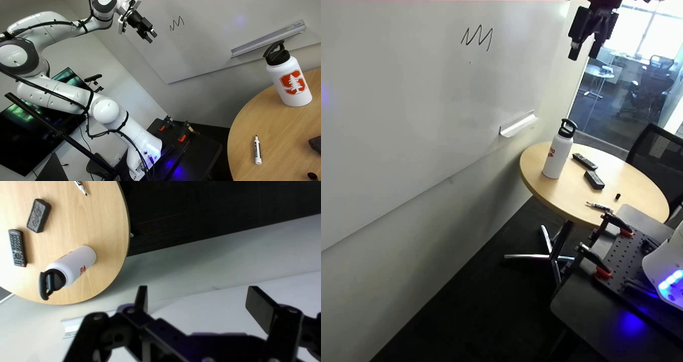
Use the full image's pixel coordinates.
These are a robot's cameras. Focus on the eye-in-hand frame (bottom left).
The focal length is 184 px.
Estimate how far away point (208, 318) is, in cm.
57.5
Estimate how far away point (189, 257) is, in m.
1.125
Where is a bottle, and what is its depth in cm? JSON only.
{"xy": [78, 260], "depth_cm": 64.7}
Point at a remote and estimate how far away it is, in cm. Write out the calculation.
Location: (17, 247)
Endpoints: (15, 229), (20, 266)
Size in the image = √((20 - 15)² + (266 - 229)²) = 37 px
True size ≈ 15.5 cm
Distance = focal length · true size / size in the image = 184 · 15.5 / 37 = 77.1 cm
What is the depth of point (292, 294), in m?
0.591
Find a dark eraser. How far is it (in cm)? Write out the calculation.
Location: (38, 216)
Endpoints: (33, 231), (44, 200)
Size in the image = √((44 - 33)² + (231 - 200)²) = 33 px
True size ≈ 12.8 cm
Distance = focal length · true size / size in the image = 184 · 12.8 / 33 = 71.4 cm
